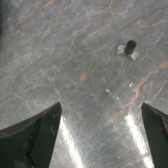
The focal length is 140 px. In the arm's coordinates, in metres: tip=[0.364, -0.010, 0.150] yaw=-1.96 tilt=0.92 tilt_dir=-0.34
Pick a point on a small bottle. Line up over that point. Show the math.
Small bottle: at (128, 48)
Spot straight below the gripper: (106, 101)
Gap right in the image ≈ 0.040 m
Gap up in the image ≈ 0.091 m
Image right, in the arm's axes = (cos(yaw), sin(yaw)) = (cos(-1.96), sin(-1.96)) = (-0.379, -0.925)
Image up, in the arm's axes = (-sin(yaw), cos(yaw)) = (0.925, -0.379)
Move = gap right · image right + gap up · image up = 0.040 · (-0.379, -0.925) + 0.091 · (0.925, -0.379) = (0.069, -0.071) m
New position = tip + move = (0.364, -0.010) + (0.069, -0.071) = (0.433, -0.081) m
Distance to move = √(0.069² + (-0.071)²) = 0.099 m
Lined up already (within 0.02 m)? 0.099 ≥ 0.02, so no
